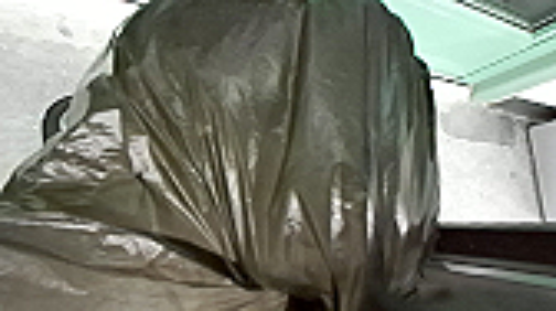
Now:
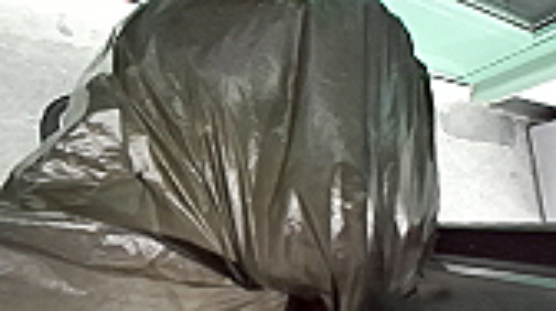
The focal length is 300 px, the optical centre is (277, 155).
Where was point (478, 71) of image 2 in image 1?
[478, 71]
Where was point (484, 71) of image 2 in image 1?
[484, 71]
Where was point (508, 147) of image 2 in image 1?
[507, 147]
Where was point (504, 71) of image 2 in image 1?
[504, 71]
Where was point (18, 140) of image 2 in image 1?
[19, 140]
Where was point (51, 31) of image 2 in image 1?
[51, 31]
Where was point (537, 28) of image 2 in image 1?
[537, 28]
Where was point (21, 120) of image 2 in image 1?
[21, 121]
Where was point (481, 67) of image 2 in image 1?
[481, 67]
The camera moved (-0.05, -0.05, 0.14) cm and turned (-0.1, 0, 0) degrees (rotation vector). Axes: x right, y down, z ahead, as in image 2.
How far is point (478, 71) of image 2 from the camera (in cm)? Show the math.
Same point in image 1: (478, 71)
Lens distortion: small
Without the rotation = (478, 71) rotated by (0.1, 0, 0) degrees = (478, 70)
Parallax in y = 70 − 71 = -1 px, too small to triangulate
Estimated depth ≈ 112.1 cm
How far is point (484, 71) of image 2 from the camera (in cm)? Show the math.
Same point in image 1: (484, 71)
Lens distortion: small
Without the rotation = (484, 71) rotated by (0.1, 0, 0) degrees = (484, 70)
Parallax in y = 70 − 71 = -1 px, too small to triangulate
Estimated depth ≈ 110.3 cm
